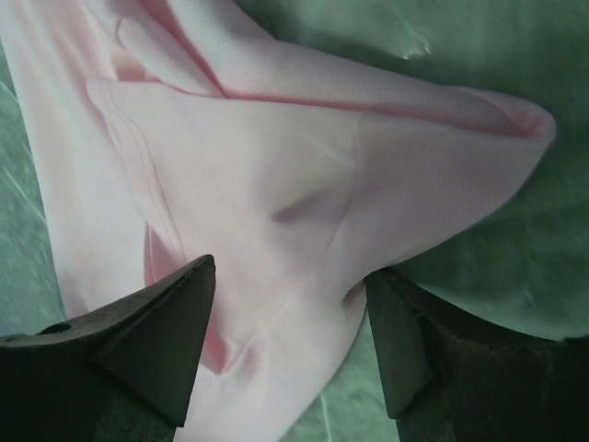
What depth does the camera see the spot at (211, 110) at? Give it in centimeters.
~14.5 cm
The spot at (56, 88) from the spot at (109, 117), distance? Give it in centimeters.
~4.9 cm
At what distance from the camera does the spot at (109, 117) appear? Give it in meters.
~0.189 m
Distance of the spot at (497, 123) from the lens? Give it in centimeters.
~10.0 cm
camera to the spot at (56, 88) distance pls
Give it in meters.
~0.207 m
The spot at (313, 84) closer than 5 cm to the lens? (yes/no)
no
